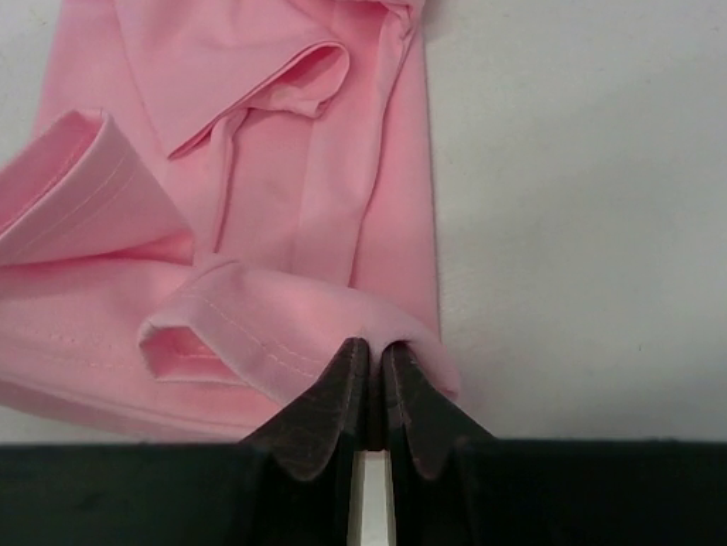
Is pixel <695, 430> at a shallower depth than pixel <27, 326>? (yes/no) no
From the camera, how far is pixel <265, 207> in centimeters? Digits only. 28.3
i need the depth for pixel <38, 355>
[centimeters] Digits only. 17.0
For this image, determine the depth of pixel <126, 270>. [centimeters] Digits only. 18.1
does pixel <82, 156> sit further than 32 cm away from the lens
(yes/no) no
